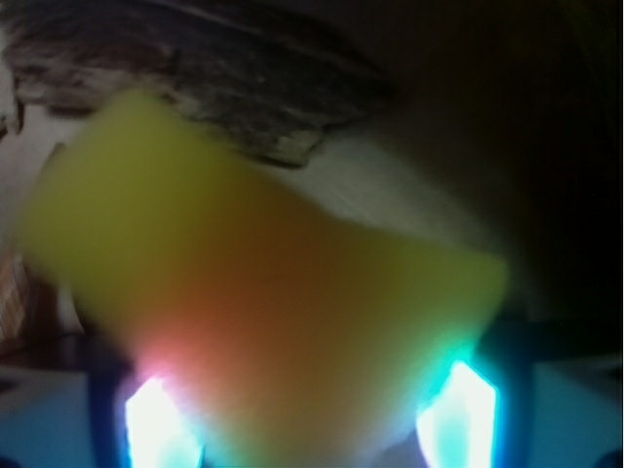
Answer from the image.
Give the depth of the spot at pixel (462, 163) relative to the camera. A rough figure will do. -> Approx. 7 centimetres.
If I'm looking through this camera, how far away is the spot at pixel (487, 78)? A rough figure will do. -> Approx. 6 centimetres.
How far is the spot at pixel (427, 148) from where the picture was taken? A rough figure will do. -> Approx. 7 centimetres.
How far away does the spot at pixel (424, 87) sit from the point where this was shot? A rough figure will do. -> Approx. 6 centimetres.
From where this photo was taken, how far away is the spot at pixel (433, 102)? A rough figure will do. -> Approx. 6 centimetres.
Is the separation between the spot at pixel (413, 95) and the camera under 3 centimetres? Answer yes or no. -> No.
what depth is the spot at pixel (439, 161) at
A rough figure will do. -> Approx. 7 centimetres.
